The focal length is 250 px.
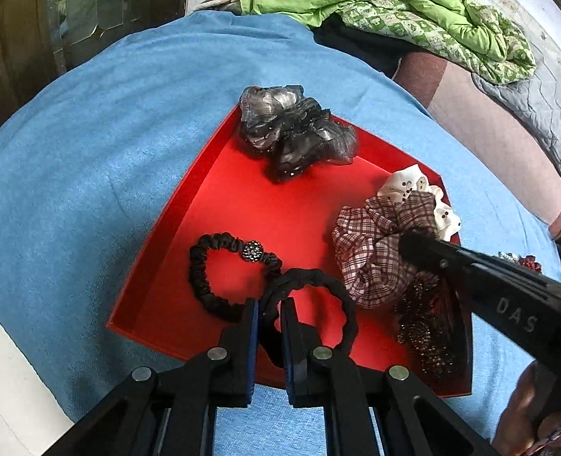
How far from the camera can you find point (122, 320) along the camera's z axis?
0.312 ft

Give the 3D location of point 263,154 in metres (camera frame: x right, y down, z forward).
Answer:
(-0.014, -0.060, 0.195)

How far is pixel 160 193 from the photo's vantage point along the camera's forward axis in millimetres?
166

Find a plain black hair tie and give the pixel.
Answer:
(336, 290)

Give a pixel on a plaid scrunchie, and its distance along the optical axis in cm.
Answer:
(372, 250), 14.7 cm

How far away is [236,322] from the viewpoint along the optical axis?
131 mm

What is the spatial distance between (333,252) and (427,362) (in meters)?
0.11

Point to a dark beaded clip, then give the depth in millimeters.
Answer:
(424, 330), 138 millimeters

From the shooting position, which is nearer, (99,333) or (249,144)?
(99,333)

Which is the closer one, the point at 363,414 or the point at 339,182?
the point at 363,414

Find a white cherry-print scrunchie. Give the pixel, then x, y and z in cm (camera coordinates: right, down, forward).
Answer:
(409, 183), at (11.8, -4.2, 20.1)

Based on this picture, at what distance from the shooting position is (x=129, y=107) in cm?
21.0

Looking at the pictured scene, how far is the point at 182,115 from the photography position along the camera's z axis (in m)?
0.22

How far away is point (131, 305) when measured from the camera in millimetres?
104

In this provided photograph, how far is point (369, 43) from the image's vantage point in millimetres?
477

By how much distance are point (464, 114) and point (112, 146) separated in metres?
0.72

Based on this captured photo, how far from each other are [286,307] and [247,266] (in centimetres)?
5.3

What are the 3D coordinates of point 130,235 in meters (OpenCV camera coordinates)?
(-0.101, 0.004, 0.144)

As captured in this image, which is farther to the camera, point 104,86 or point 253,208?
point 104,86

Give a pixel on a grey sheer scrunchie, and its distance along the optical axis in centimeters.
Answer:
(292, 128), 17.6 centimeters

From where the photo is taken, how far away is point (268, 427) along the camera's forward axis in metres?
0.11

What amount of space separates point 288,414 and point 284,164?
0.17 metres

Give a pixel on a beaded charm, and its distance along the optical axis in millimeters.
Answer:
[204,283], 135 millimeters
